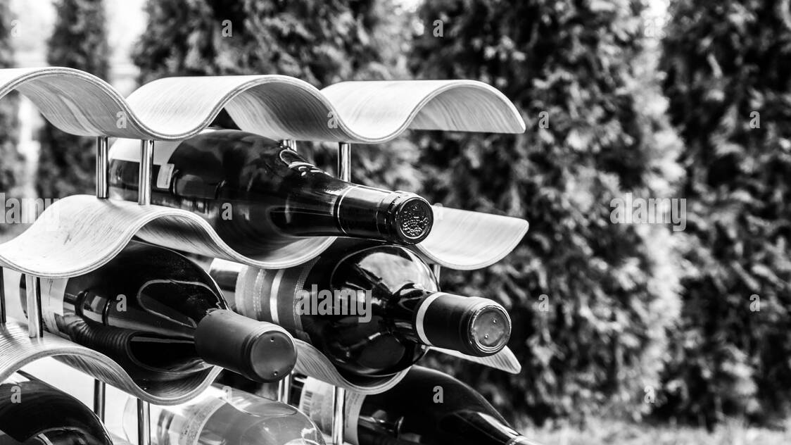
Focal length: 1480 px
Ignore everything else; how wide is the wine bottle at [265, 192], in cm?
7.7 cm
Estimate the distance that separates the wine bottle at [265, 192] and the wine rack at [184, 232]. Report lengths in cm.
6.0 cm
